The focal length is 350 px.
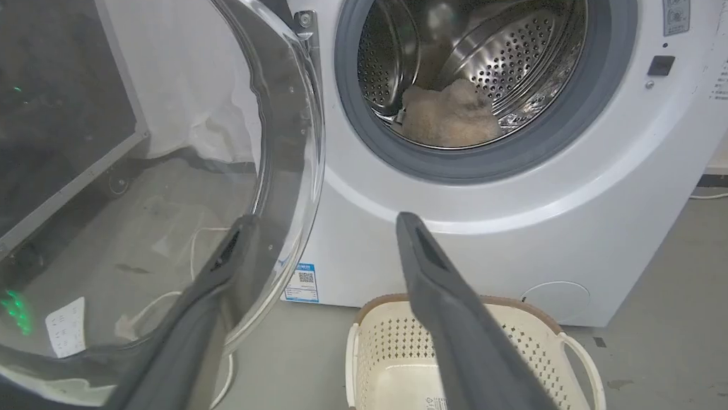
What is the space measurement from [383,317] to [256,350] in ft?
0.866

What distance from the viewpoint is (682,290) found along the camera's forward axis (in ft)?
2.478

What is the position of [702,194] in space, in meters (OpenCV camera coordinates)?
(0.956, -0.029, 1.014)

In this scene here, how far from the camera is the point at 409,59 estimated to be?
0.781 m

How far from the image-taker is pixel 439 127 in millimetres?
667

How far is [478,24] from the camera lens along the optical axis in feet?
2.419

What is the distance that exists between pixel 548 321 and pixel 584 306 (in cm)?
15.6

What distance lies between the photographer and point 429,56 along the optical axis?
776 mm

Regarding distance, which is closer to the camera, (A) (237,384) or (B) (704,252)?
(A) (237,384)

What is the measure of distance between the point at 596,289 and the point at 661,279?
0.323m

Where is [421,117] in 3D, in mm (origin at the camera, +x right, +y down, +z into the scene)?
(115, -176, 708)

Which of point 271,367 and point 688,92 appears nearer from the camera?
point 688,92

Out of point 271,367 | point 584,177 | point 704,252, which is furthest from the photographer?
point 704,252

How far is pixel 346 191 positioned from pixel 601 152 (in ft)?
1.146

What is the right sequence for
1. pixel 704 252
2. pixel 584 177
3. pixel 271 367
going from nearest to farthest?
pixel 584 177 → pixel 271 367 → pixel 704 252

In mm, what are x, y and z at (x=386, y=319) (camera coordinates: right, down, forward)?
(37, 188, 570)

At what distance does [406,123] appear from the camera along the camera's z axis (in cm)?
73.9

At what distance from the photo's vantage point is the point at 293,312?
0.710m

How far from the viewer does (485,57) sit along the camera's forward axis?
0.753m

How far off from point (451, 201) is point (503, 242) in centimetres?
10.5

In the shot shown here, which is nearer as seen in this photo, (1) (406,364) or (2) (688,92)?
(2) (688,92)

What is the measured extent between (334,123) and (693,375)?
73.7 cm

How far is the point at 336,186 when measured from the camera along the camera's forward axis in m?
0.528
